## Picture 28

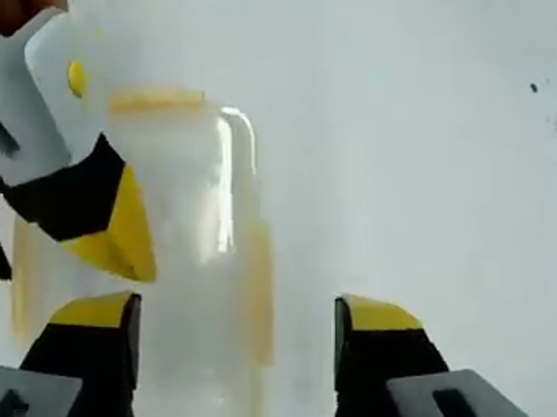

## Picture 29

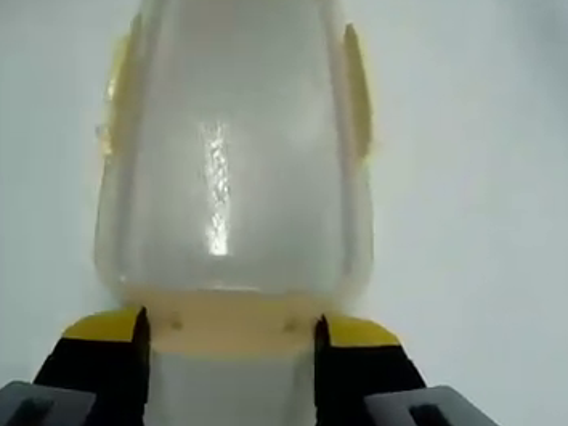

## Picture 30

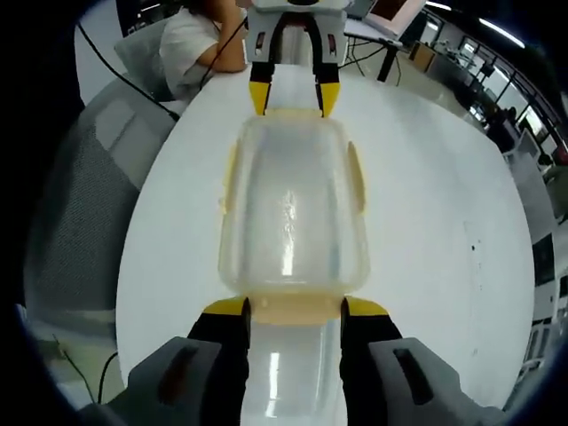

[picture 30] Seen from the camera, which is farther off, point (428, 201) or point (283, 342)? point (428, 201)
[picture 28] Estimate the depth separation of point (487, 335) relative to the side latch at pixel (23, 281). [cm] 3.2
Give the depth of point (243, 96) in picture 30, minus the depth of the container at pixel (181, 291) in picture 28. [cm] 12.8
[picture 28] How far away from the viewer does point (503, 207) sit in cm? 24.2
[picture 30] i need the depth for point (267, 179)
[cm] 20.7
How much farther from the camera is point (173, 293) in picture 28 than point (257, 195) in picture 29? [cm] 7.1
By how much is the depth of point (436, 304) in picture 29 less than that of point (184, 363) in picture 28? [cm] 5.0
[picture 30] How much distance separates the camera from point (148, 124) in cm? 26.2
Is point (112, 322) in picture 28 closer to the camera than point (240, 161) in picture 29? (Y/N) Y
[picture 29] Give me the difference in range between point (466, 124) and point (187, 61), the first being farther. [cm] 3.1
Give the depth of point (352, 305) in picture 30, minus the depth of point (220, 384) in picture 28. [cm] -10.4
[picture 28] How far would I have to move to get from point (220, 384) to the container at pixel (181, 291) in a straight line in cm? 6.6
